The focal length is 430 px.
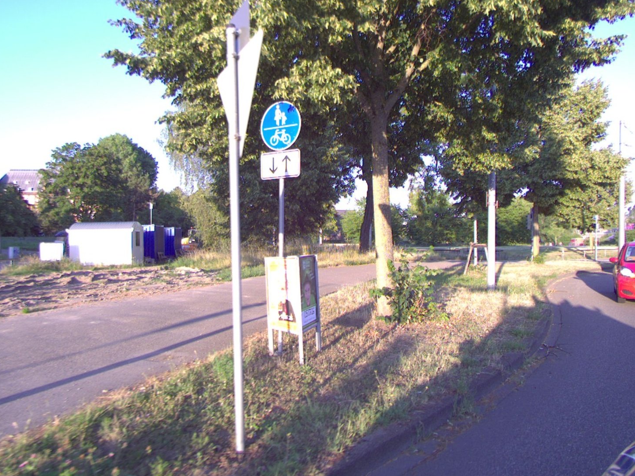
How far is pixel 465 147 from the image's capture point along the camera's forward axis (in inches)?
390

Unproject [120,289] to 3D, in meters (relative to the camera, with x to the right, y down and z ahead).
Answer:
(-5.18, 1.30, 11.10)

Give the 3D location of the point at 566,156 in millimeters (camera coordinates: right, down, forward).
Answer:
(11483, -3630, 21020)

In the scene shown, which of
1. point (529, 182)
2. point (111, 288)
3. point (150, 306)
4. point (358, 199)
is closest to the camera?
point (150, 306)

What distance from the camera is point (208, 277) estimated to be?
1424cm

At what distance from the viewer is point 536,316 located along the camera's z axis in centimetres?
801

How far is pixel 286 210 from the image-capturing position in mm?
19595

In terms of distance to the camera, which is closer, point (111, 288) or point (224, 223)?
point (111, 288)

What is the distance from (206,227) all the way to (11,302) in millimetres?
17590

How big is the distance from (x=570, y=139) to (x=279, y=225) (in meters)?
13.8

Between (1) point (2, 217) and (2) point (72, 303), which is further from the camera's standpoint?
(1) point (2, 217)

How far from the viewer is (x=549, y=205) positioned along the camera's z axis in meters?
26.0

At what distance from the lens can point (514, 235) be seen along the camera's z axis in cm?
6744

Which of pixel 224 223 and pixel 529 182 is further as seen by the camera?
pixel 529 182

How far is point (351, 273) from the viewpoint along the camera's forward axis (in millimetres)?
16911

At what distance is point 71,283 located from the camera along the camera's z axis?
480 inches

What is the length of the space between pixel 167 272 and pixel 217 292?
6382 mm

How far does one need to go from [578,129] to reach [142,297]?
22672 millimetres

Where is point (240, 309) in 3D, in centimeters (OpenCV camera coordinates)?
(-157, 139, 868)

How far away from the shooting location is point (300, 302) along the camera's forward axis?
9582mm

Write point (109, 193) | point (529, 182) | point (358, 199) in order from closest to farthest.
1. point (529, 182)
2. point (109, 193)
3. point (358, 199)

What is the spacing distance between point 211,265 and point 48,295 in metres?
9.35

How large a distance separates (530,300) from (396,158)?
4.39 metres
